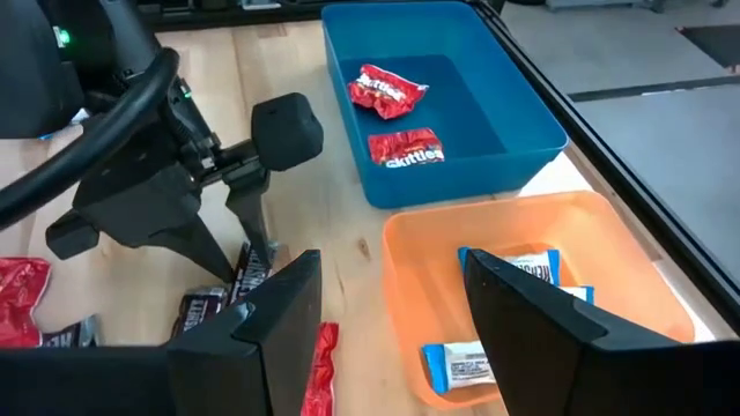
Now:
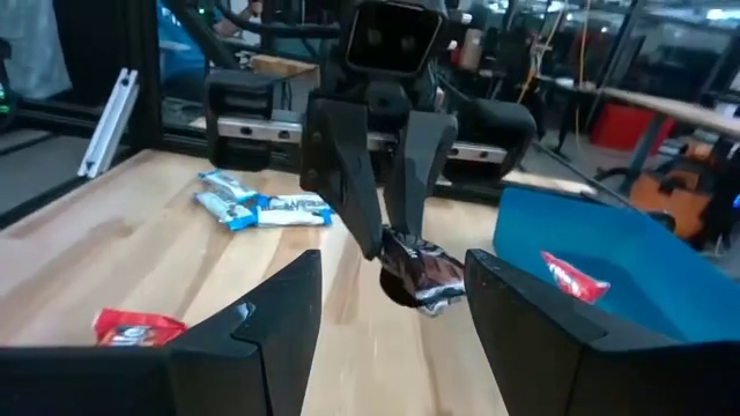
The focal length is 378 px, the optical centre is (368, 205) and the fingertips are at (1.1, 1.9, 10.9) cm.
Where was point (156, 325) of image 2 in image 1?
[2, 266]
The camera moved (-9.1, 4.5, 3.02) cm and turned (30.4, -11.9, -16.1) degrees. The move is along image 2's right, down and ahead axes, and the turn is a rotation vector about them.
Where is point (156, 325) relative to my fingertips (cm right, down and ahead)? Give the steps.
Same point in image 1: (2, 266)
Lens distortion: small
Corrected for the turn = (2, 266) rotated by (-30.4, 11.9, 16.1) degrees = (58, 373)
Shift in x = 58 - 156 = -98 px
Pixels from centre = 58 - 368 = -310 px
Depth = (focal length × move right - pixels from centre × move ahead) / shift = (378 × (-9.1) - (-310) × 3.02) / (-98) = (-3439.8 - (-936.2)) / (-98) = -2503.6 / (-98) = 25.5 cm
Right of the camera ≈ -14.5 cm
Down from the camera ≈ 8.2 cm
From the fingertips = (right, down, depth) - fingertips = (-14.5, 8.2, 25.5) - (1.1, 1.9, 10.9) = (-15.6, 6.3, 14.6) cm
If I closed now, would that point be between the fingertips? no
